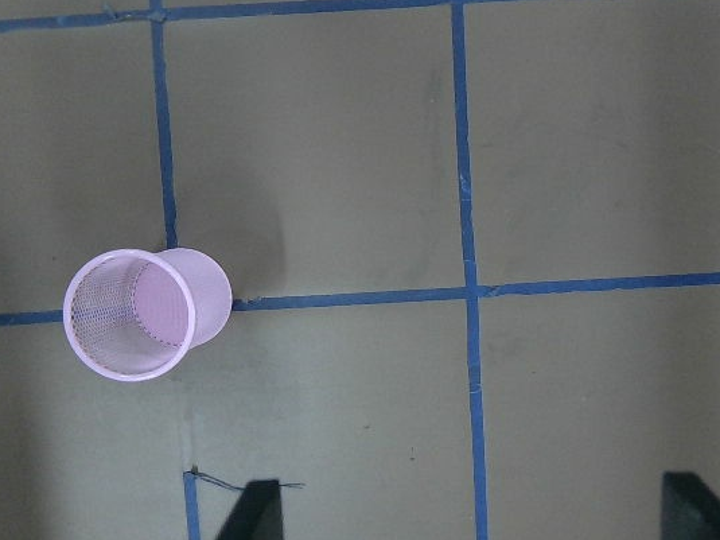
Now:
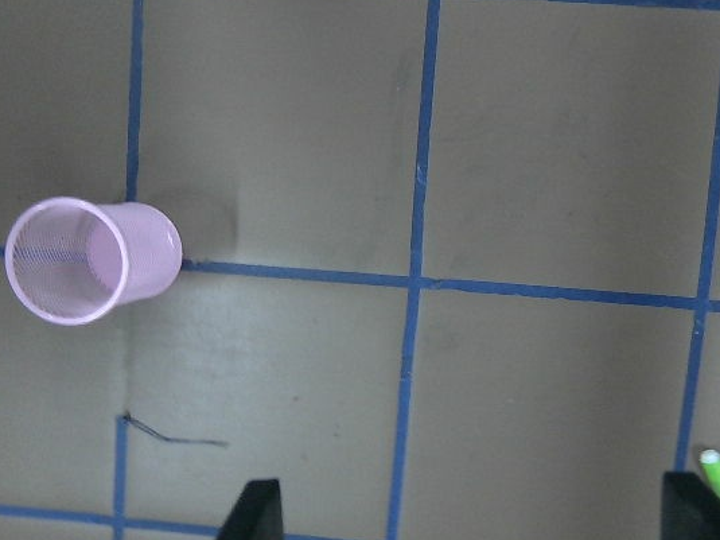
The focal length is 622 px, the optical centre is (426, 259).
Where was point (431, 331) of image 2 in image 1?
[495, 339]
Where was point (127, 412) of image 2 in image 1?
[193, 466]
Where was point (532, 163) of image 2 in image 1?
[574, 158]
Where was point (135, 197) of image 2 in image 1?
[176, 242]
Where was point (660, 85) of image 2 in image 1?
[688, 67]
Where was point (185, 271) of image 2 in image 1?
[236, 312]
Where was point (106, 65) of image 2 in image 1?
[132, 112]
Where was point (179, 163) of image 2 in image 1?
[219, 203]
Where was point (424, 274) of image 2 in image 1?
[480, 282]
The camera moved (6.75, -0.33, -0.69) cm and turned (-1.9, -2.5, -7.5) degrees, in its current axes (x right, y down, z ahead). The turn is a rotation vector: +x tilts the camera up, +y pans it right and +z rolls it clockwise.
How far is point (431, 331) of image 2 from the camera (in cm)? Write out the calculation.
Match in image 1: (495, 339)
Lens distortion: small
Corrected for the turn = (495, 339) rotated by (1.9, 2.5, 7.5) degrees = (512, 329)
Shift in x = 512 - 431 = 81 px
Pixels from centre = 512 - 426 = 86 px
Depth = (focal length · move right - pixels from centre · move ahead) / shift = (622 · 6.75 - 86 · (-0.69)) / 81 = (4198.5 - (-59.34)) / 81 = 4257.84 / 81 = 52.6 cm
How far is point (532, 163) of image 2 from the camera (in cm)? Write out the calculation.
Match in image 1: (574, 158)
Lens distortion: small
Corrected for the turn = (574, 158) rotated by (1.9, 2.5, 7.5) degrees = (617, 158)
Shift in x = 617 - 532 = 85 px
Pixels from centre = 617 - 426 = 191 px
Depth = (focal length · move right - pixels from centre · move ahead) / shift = (622 · 6.75 - 191 · (-0.69)) / 85 = (4198.5 - (-131.79)) / 85 = 4330.29 / 85 = 50.9 cm
